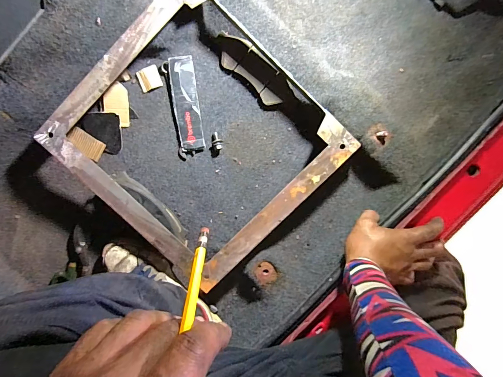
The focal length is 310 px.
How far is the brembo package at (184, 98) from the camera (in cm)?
57.0
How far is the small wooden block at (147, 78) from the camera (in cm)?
56.8
